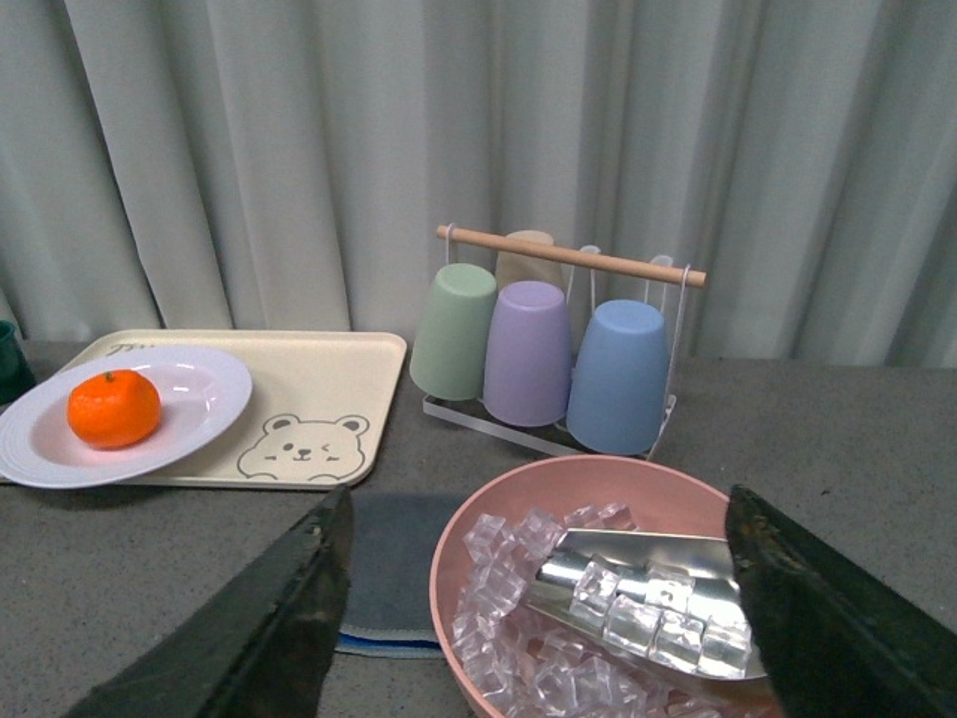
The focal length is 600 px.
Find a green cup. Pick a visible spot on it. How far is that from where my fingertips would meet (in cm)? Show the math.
Where the fingertips would meet: pixel (525, 500), depth ≈ 10.0 cm
Green cup: pixel (446, 367), depth ≈ 52.6 cm
Ahead = object depth − fingertip depth = 52.6 − 10.0 = 42.6 cm
Right of the fingertips ≈ -3.7 cm
Down from the fingertips ≈ -2.2 cm
Total distance = √(ahead² + right² + down²) = √(42.6² + (-3.7)² + (-2.2)²) = 42.8 cm
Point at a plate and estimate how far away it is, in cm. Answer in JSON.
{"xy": [204, 385], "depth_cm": 64.2}
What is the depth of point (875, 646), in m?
0.067
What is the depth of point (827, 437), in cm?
58.1
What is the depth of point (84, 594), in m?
0.427
